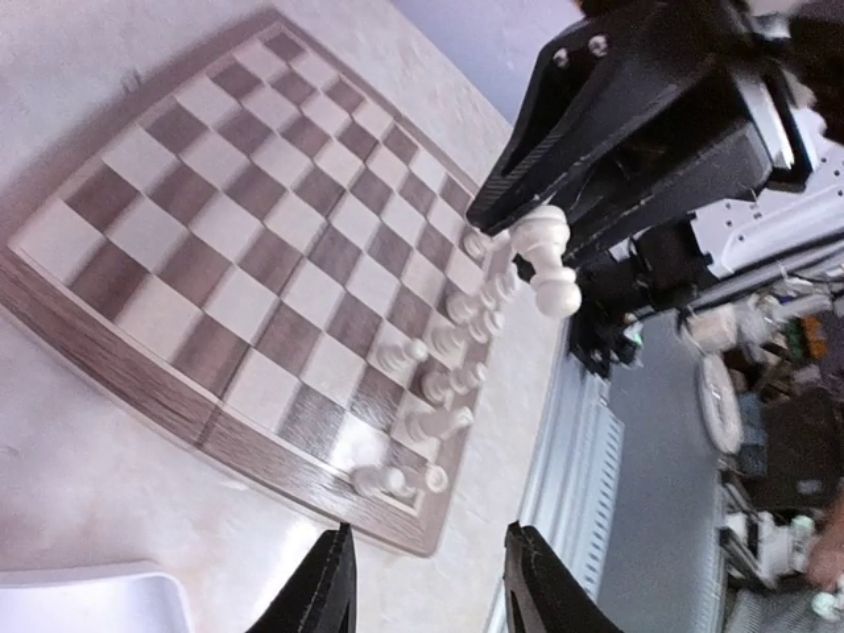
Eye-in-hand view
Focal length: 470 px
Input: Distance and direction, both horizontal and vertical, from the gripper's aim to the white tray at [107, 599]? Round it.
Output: Left by 5 in, down by 3 in
